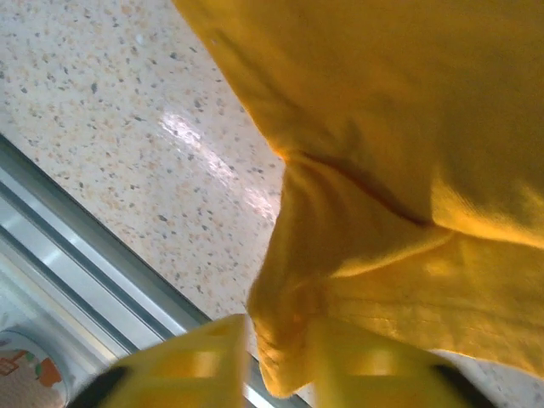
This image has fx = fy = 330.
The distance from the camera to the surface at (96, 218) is 18.6 cm.
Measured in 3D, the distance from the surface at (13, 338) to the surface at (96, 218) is 11.8 cm.
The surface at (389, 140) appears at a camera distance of 11.9 cm.
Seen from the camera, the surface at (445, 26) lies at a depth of 10.8 cm.
